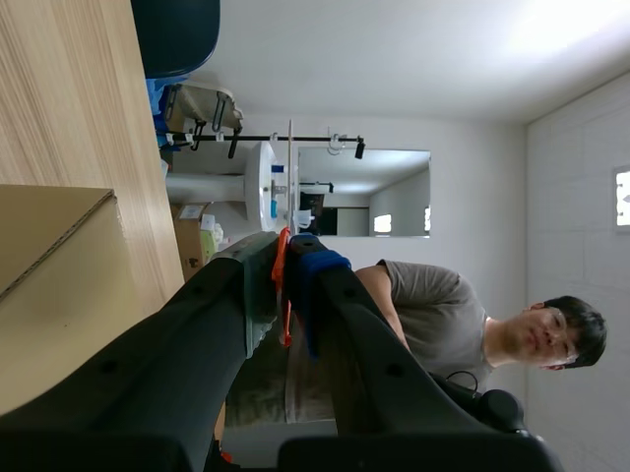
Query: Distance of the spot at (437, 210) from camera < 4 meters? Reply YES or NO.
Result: YES
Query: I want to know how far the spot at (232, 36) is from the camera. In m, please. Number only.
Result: 1.57
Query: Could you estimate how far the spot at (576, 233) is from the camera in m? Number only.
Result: 2.07
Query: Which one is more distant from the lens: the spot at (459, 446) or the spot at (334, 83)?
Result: spot at (334, 83)
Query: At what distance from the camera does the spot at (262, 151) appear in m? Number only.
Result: 2.18
